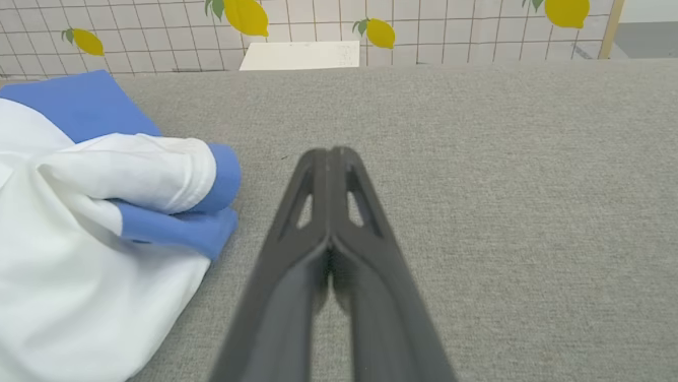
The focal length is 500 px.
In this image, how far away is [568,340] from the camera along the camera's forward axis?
0.23 m

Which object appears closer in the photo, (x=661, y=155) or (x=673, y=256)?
(x=673, y=256)

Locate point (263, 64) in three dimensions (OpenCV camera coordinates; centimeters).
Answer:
(-14.1, -23.8, 89.5)

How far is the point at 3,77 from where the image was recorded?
3.265 ft

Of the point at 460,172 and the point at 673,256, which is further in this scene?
the point at 460,172

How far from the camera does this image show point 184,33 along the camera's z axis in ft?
3.03

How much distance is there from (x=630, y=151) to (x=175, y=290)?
28.8cm

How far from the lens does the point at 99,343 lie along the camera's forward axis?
0.650 ft

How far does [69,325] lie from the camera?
0.19 m

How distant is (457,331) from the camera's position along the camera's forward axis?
23.9 centimetres

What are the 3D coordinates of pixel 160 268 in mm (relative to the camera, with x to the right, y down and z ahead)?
(-84, 36, 234)

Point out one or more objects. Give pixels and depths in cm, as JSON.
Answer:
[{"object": "garment", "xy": [18, 267], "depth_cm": 17.8}]

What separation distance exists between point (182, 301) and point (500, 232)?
0.557ft

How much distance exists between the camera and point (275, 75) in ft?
1.42

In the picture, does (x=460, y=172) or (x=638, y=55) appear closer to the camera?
(x=460, y=172)

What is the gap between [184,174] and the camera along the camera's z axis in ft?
0.75

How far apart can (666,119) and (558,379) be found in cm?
22.7

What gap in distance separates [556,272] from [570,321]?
0.03 meters
